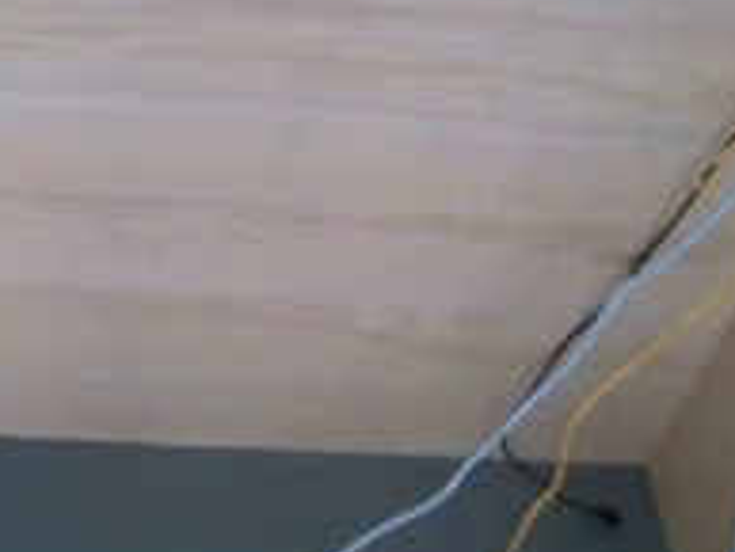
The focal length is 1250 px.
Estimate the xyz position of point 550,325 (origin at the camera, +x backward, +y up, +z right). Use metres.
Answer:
(-1.176, -0.048, 0.160)

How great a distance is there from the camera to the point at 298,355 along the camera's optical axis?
116.1 centimetres

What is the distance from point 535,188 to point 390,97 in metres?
0.158

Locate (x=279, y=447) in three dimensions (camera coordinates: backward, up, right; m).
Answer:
(-1.251, -0.172, -0.088)

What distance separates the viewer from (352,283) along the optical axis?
1.104 meters

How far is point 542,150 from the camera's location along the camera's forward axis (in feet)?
3.378

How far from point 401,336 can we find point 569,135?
251 millimetres

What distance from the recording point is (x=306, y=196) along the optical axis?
102.7 cm

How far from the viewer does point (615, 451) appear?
4.286 ft

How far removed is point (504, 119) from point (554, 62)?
0.195 ft

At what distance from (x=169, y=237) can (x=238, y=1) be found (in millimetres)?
229

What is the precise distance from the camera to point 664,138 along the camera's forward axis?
103.8 cm

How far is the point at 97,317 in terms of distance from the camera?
1092 mm

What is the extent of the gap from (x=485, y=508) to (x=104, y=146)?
538 mm

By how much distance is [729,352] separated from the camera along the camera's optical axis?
3.904 feet

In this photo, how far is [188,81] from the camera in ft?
3.060

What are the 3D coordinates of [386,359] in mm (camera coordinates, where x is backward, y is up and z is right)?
(-1181, -80, 15)
